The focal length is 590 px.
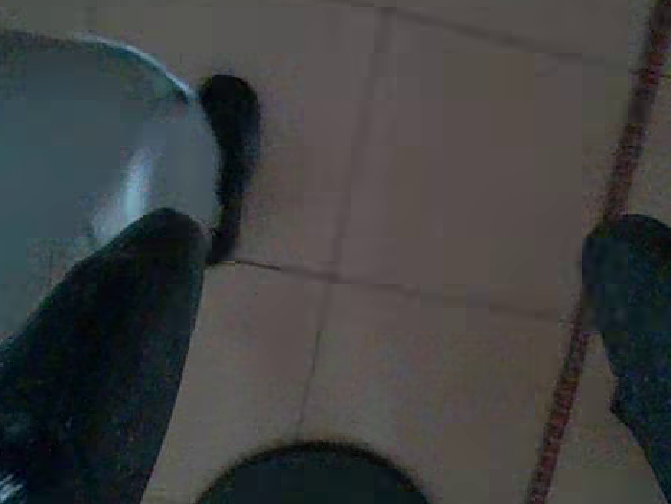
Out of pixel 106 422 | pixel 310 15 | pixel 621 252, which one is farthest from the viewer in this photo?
pixel 310 15

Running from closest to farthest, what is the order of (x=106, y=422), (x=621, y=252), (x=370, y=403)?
(x=106, y=422) → (x=621, y=252) → (x=370, y=403)

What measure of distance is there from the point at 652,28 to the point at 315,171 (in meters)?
0.407

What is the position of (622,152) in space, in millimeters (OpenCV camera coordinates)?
(326, -113, 644)

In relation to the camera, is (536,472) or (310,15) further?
(536,472)

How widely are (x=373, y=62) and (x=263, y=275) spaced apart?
26.3 centimetres

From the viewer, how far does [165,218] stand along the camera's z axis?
0.310 ft

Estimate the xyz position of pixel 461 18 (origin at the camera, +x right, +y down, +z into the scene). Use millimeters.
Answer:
(134, -250, 600)

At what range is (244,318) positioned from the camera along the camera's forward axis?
0.673m

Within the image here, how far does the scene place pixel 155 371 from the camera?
76 millimetres

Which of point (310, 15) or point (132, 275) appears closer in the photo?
point (132, 275)

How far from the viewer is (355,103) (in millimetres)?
617

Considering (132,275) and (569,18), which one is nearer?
(132,275)

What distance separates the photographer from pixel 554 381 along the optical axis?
2.329 feet

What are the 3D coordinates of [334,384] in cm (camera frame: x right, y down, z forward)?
(-0.2, 15.4, 69.7)

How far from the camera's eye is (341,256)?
25.92 inches

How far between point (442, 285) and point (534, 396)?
18.5 cm

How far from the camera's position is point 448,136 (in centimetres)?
63.1

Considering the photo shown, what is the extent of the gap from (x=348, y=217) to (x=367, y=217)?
2.1 centimetres

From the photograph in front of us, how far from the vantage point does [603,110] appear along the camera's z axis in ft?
2.070

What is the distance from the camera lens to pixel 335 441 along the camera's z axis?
2.326 ft

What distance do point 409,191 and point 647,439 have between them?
570 millimetres

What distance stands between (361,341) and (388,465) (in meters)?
0.159
